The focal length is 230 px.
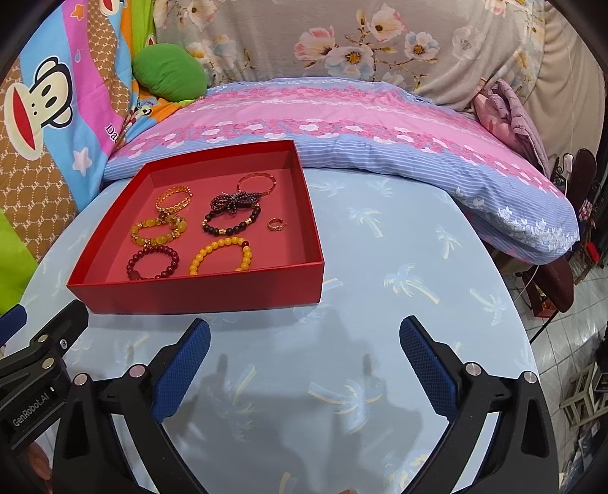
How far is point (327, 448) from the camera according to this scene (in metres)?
0.114

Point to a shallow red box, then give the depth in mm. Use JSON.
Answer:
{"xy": [198, 295], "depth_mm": 158}

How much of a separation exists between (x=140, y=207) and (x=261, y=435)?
0.329 metres

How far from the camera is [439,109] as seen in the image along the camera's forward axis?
0.743m

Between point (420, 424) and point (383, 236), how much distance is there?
187 millimetres

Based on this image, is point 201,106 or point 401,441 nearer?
point 401,441

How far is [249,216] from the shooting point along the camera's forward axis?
256mm

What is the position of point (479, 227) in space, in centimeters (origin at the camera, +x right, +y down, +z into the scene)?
(35.9, -5.9, 38.5)

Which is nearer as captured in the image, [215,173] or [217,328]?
[217,328]

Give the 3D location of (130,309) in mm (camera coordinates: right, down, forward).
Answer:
(-159, 49, 167)

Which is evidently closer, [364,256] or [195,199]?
[364,256]

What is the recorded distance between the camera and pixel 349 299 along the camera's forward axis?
0.633 feet

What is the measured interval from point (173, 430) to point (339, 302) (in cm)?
16.9

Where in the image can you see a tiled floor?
[562, 353]

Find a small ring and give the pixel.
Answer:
(276, 224)

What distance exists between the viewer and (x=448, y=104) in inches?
30.76

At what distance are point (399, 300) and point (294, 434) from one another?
13.8 centimetres

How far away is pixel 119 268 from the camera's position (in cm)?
21.0

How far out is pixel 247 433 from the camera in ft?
0.395

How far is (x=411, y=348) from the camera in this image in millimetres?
89
